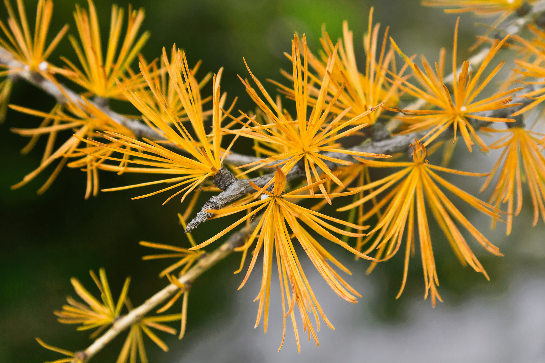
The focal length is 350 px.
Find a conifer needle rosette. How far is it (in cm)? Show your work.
Position in the image: (286, 254)
Opposite edges: (276, 168), (317, 344)
Apparent span = sqrt((317 - 276)^2 + (344 - 168)^2) = 181 px
Physical span: about 3.5 cm
Distance = focal length * physical span / apparent span = 350 * 3.5 / 181 = 6.8 cm
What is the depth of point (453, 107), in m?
0.08
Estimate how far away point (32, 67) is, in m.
0.09
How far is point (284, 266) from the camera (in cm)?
7.0
